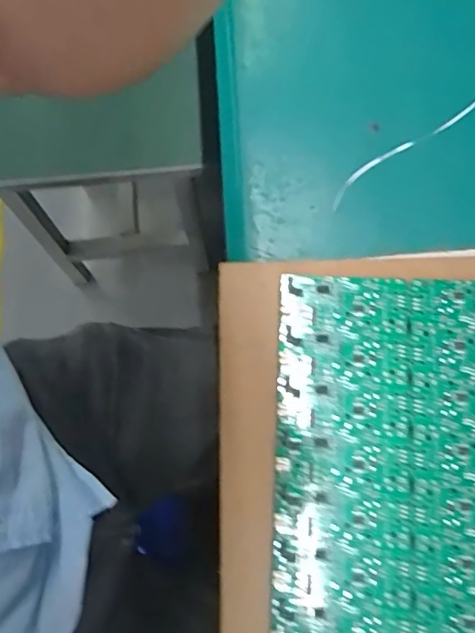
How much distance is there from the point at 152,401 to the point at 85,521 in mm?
118

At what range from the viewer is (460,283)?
0.302 m

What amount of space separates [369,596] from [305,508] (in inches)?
2.09

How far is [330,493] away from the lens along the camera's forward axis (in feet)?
0.888

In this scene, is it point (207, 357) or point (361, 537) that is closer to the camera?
point (361, 537)

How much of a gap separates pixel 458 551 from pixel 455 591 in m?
0.019

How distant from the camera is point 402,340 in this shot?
0.295 m

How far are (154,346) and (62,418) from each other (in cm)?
10.5

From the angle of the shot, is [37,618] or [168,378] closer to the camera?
[37,618]

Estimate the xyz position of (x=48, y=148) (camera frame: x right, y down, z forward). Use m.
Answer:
(-0.221, -0.192, 0.677)

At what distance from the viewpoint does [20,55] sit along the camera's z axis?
215 mm

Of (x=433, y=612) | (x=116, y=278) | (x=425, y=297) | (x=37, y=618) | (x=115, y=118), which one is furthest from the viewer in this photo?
(x=116, y=278)

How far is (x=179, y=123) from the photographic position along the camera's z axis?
65.7 centimetres

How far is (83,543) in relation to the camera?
1.374 ft

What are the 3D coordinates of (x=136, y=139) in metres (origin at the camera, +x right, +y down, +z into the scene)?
(-0.117, -0.201, 0.672)

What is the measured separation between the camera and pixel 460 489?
0.269 metres

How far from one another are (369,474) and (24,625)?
0.272 m

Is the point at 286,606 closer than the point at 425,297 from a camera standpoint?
Yes

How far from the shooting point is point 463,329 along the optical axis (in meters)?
0.295

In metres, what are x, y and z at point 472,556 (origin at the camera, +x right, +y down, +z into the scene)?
(0.117, 0.120, 0.258)

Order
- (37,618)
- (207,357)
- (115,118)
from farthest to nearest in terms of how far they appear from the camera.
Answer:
(115,118), (207,357), (37,618)

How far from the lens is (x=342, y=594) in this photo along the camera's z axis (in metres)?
0.255

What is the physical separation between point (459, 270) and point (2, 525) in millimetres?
312
